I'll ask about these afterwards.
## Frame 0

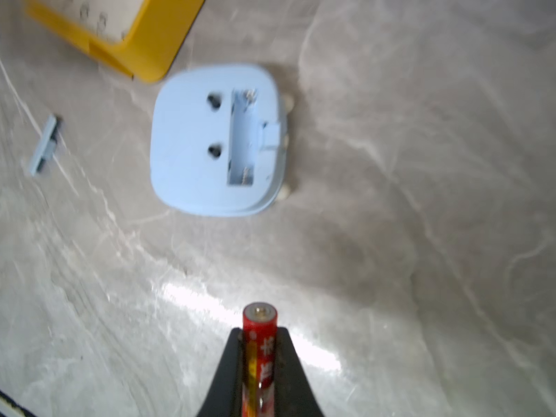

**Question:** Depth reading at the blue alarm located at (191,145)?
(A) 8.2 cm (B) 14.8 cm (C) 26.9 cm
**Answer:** B

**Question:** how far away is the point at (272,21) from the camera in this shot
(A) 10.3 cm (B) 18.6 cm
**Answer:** B

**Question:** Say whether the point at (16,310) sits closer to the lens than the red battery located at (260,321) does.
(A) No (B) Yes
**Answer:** A

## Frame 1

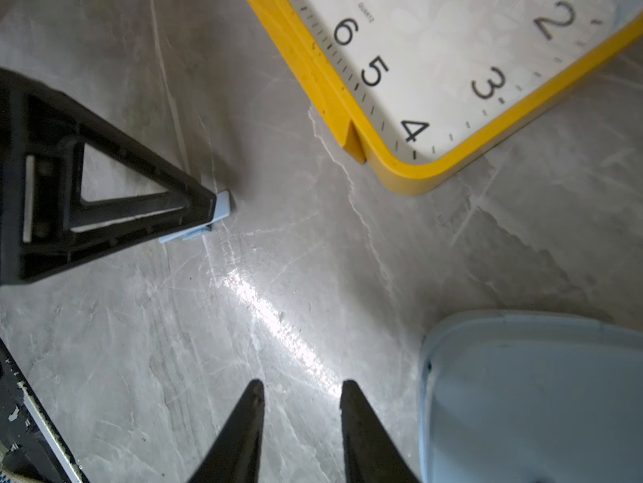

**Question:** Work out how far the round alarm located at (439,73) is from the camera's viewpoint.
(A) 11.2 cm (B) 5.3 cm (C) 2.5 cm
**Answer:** A

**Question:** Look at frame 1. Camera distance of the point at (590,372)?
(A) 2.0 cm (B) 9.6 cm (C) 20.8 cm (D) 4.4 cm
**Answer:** B

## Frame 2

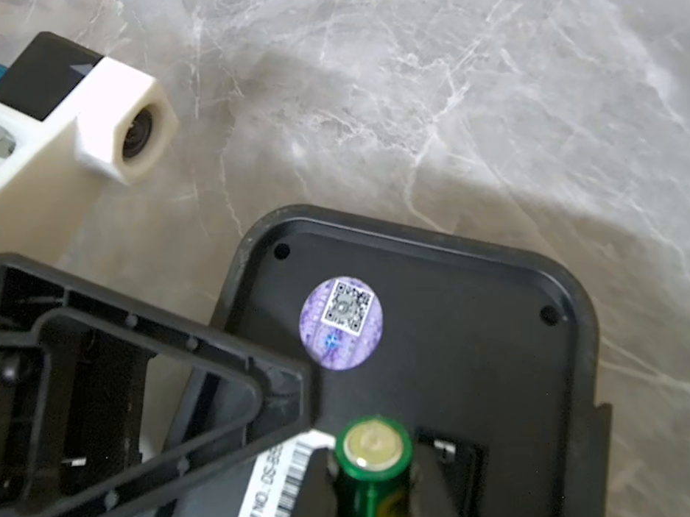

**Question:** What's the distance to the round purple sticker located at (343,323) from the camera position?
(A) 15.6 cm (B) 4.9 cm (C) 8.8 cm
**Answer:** A

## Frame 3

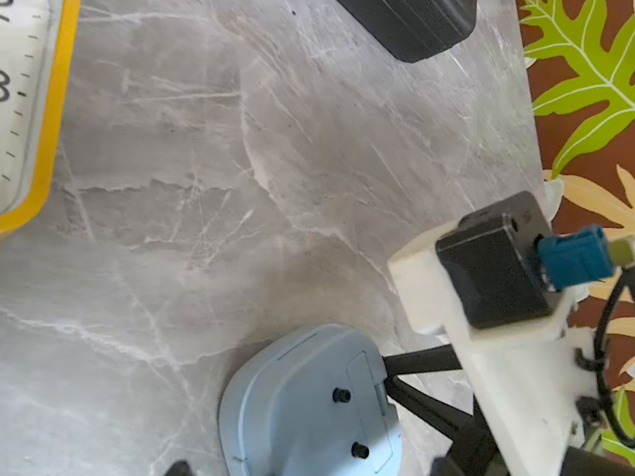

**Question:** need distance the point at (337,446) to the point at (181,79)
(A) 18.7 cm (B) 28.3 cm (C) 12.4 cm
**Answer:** A

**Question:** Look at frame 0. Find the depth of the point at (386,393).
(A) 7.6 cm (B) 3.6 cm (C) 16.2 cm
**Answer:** C

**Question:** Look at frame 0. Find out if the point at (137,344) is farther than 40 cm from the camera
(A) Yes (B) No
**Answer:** B

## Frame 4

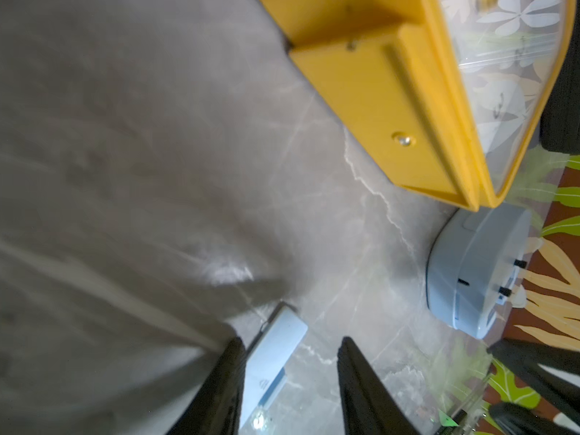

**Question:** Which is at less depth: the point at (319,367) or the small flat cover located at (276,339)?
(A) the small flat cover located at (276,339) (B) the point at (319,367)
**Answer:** A

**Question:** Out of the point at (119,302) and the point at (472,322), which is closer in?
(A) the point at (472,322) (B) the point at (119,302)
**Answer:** B

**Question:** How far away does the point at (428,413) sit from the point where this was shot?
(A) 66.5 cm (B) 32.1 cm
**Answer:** B

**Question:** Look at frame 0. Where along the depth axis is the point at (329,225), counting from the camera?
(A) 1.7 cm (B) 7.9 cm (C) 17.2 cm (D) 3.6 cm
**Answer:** C

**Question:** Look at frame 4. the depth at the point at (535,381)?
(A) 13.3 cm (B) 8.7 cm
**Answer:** A

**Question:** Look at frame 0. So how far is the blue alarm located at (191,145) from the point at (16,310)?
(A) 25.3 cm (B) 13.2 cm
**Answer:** A

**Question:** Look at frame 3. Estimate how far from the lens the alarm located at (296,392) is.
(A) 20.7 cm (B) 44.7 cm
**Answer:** A

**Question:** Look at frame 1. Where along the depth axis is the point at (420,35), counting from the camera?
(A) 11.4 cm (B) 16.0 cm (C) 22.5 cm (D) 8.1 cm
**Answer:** A

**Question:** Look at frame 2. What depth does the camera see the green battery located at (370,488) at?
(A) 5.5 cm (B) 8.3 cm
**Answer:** B

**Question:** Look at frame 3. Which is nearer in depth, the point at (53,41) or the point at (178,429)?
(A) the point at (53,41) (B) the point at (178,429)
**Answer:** A

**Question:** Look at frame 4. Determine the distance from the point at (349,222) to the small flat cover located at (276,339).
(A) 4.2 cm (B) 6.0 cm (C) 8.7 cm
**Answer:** B

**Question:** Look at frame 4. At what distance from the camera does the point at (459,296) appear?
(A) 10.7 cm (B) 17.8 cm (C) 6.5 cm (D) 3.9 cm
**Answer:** B

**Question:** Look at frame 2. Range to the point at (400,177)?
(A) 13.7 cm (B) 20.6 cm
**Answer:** B

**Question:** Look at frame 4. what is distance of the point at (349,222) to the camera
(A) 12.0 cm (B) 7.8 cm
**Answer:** A

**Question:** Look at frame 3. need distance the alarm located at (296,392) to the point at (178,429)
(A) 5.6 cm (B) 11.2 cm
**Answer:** A

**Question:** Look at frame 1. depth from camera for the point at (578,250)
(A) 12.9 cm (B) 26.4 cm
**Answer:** A

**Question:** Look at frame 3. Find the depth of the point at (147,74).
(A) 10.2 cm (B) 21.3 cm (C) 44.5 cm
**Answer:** B

